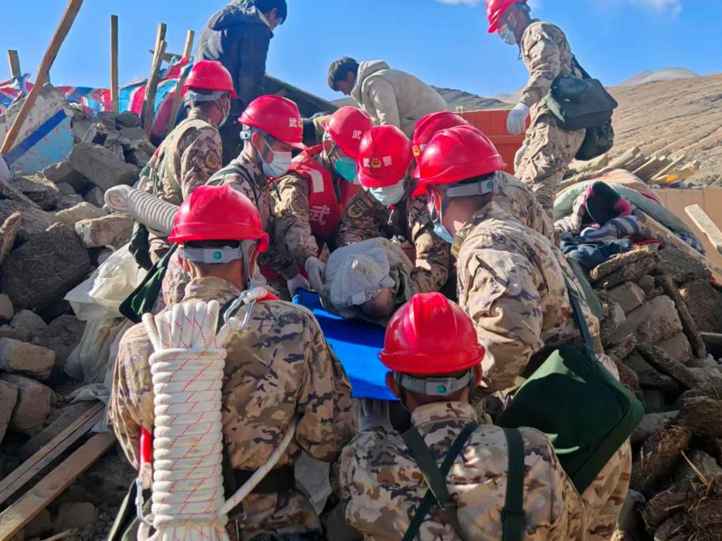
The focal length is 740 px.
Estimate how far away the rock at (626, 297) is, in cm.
498.0
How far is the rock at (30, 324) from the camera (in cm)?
505.5
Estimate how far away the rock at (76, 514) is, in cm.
367.6
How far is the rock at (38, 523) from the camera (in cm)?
356.1
